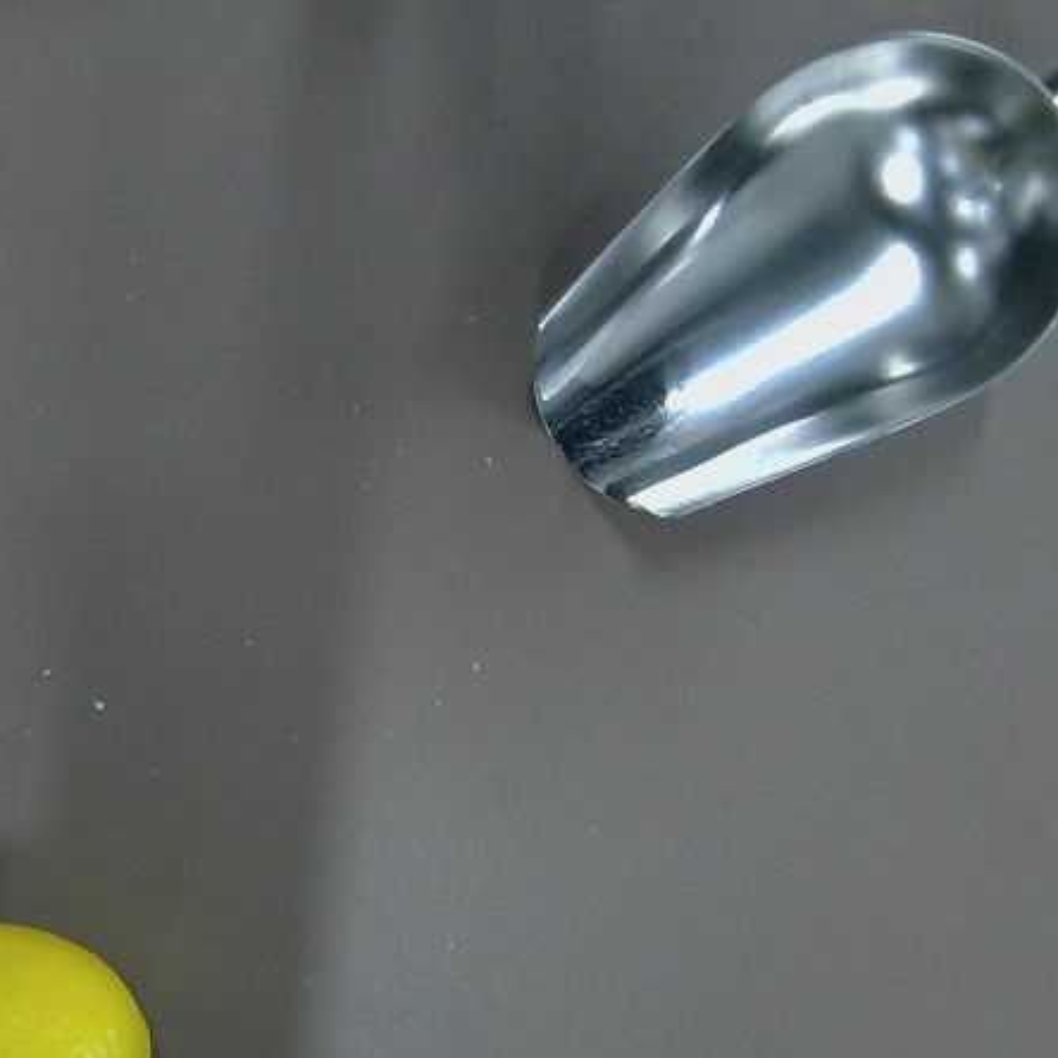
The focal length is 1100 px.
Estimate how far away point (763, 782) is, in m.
0.33
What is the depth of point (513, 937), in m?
0.34
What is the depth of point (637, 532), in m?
0.33
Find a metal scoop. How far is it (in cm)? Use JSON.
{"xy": [804, 272], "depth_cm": 29.9}
